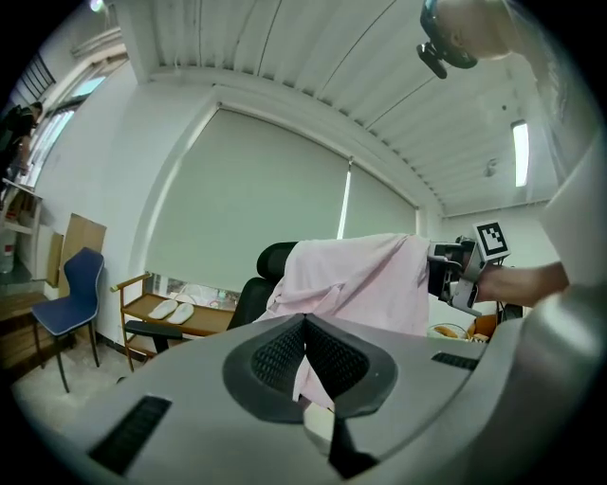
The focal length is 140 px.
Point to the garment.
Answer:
(365, 279)

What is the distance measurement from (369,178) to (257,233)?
1745 mm

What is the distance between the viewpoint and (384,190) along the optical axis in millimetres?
2008

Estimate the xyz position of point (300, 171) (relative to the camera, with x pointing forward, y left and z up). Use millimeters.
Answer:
(1471, 37, 779)

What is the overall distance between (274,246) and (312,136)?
1.608 m

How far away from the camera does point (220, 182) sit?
1153mm

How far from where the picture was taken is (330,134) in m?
1.500

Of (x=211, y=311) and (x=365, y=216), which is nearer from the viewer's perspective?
(x=211, y=311)

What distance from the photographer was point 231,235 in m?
1.173

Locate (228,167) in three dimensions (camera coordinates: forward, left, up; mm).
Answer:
(1183, 722, 726)

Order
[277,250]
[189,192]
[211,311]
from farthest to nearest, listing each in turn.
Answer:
[189,192] → [211,311] → [277,250]

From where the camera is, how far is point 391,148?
173.1 cm

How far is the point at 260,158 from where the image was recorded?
130.9 cm

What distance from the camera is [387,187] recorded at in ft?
6.728

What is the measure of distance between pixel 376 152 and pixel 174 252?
2602mm

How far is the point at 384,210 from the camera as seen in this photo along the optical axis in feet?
6.434

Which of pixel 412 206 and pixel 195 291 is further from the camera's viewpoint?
pixel 412 206

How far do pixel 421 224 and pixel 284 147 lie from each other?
9.006 feet
